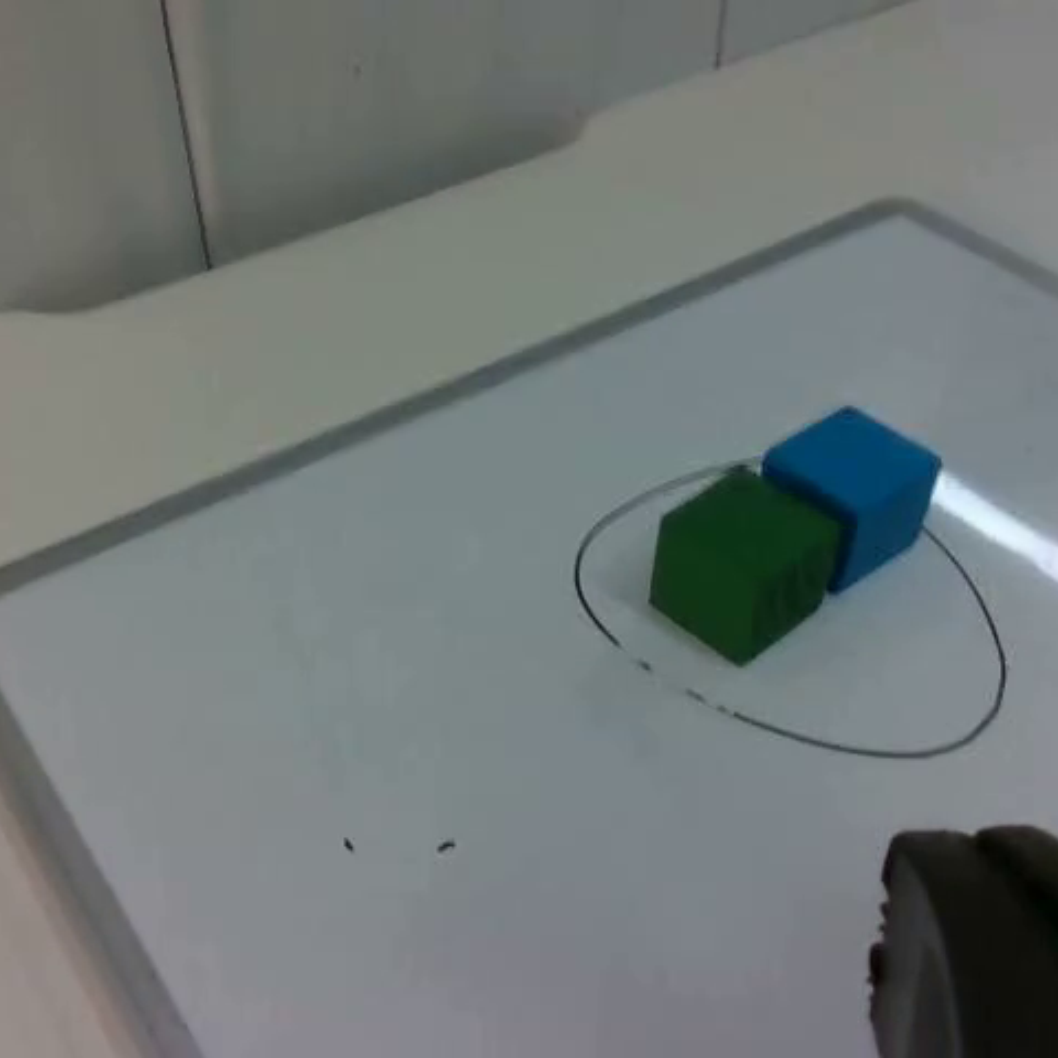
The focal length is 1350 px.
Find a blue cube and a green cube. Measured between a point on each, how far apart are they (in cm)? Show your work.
Blue cube: at (847, 463), depth ≈ 53.6 cm
Green cube: at (746, 556), depth ≈ 49.9 cm
Difference across the image ≈ 6.0 cm
Depth difference = 53.6 - 49.9 = 3.7 cm
Distance = sqrt(difference across the image^2 + depth difference^2) = sqrt(6.0^2 + 3.7^2) = 7.0 cm
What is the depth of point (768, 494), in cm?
52.4
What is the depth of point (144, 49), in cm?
70.9
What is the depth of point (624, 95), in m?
0.92
